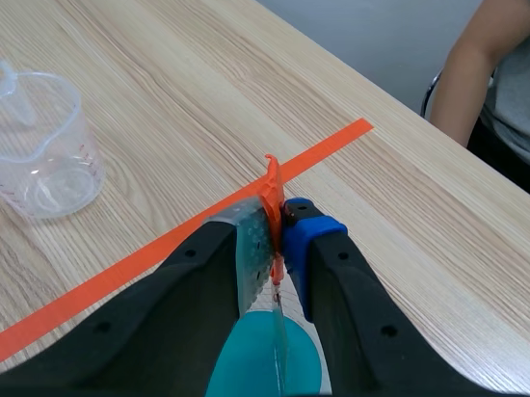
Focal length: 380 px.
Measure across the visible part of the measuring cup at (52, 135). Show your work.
Physical size ≈ 11.2 cm
Opposite edges: (52, 74), (52, 217)
Apparent size = 217 − 74 = 143 px
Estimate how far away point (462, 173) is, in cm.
41.0
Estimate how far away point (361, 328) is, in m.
0.07
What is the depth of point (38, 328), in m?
0.26
